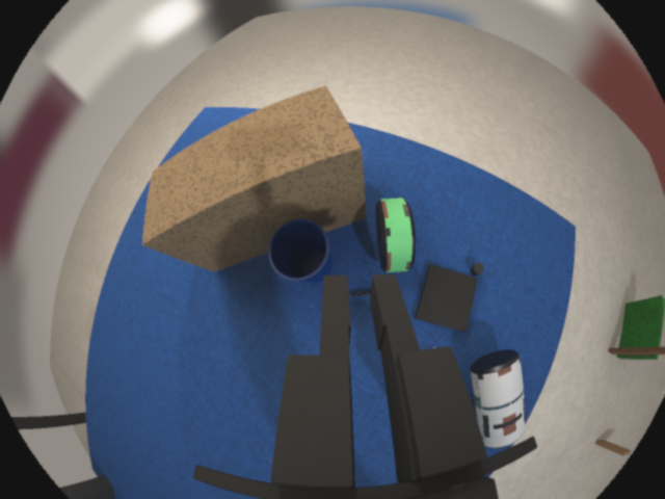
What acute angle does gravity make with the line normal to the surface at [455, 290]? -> 0 degrees
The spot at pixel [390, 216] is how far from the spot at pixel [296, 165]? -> 10 cm
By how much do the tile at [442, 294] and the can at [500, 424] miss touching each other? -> 4 cm
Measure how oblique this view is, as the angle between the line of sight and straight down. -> 19 degrees
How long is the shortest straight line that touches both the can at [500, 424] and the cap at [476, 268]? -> 11 cm
